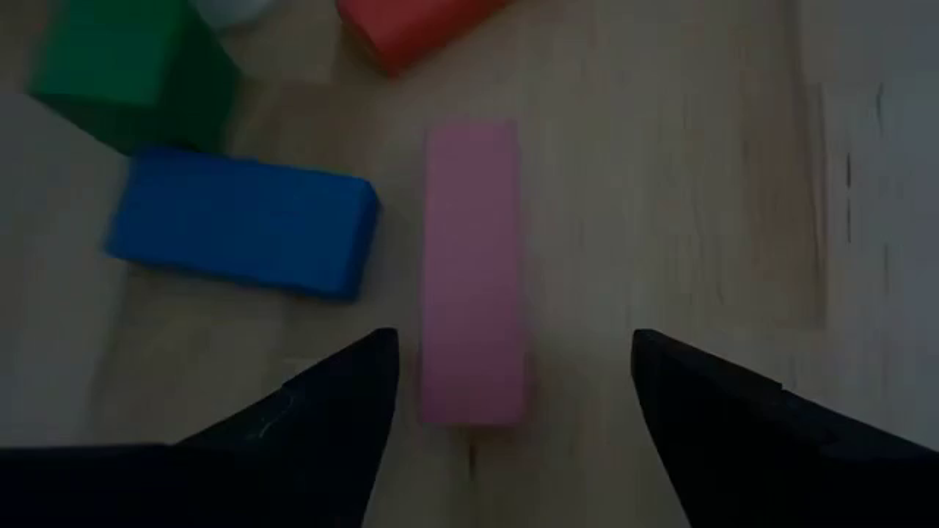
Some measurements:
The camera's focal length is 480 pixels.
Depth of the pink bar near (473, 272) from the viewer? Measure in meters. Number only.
0.11
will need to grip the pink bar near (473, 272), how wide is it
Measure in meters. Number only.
0.02
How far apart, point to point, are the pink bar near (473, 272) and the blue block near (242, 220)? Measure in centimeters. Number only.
6
